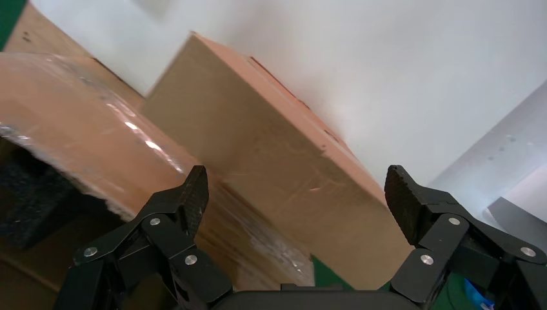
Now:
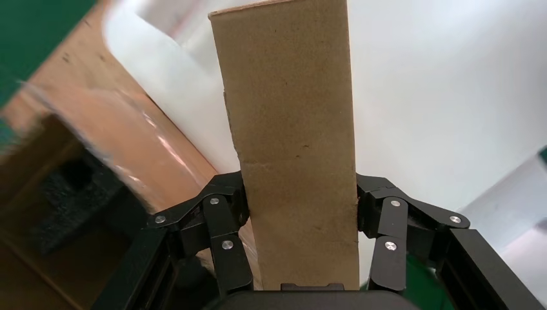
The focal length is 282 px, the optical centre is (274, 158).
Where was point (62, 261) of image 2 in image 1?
[47, 252]
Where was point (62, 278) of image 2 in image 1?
[49, 269]
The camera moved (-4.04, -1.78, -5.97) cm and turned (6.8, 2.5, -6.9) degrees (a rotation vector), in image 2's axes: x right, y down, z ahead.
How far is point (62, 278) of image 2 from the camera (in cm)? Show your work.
In image 1: (49, 269)
Lens distortion: small
Corrected for the turn = (49, 269) rotated by (-6.8, -2.5, 6.9) degrees = (0, 283)
Parallax in x = 0 - 62 = -62 px
Pixels from centre = 0 - 274 = -274 px
Depth = (focal length * move right - pixels from centre * move ahead) / parallax = (282 * (-4.04) - (-274) * (-5.97)) / (-62) = (-1139.28 - 1635.78) / (-62) = -2775.06 / (-62) = 44.8 cm
